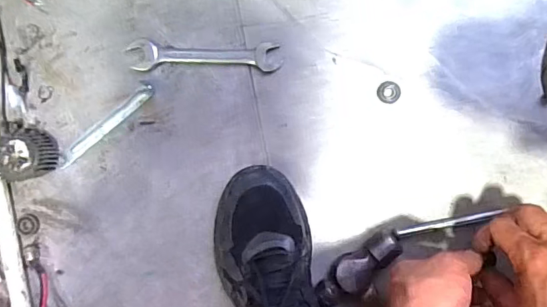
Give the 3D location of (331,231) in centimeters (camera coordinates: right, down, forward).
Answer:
(6.9, 9.2, 54.3)

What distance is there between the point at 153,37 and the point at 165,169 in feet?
0.529

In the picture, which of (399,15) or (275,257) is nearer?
(275,257)

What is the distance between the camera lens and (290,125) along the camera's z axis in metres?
0.545

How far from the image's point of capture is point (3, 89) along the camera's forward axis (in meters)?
0.563

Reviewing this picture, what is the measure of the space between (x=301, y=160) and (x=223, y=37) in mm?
174

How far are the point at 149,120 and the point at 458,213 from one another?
0.379 m

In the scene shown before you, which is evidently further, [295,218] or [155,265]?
[155,265]

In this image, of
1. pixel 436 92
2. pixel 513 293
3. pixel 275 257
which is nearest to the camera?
pixel 513 293

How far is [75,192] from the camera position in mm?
566

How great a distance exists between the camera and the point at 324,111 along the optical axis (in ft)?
1.779

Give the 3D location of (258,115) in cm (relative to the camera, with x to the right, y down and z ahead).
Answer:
(-1.8, -4.5, 54.7)

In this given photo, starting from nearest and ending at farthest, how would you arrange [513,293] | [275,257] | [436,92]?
[513,293]
[275,257]
[436,92]

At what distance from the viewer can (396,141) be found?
539 millimetres

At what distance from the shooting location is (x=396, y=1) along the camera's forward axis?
53.4cm

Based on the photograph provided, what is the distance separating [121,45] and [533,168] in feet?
1.659

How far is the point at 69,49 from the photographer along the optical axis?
1.870 feet

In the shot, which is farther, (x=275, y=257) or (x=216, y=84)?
(x=216, y=84)

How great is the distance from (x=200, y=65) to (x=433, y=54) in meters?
0.273

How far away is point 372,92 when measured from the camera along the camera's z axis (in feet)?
1.757

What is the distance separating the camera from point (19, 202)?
1.864ft

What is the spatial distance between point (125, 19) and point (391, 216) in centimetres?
39.8

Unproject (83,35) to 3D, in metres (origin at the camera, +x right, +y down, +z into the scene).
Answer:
(-0.233, -0.146, 0.569)
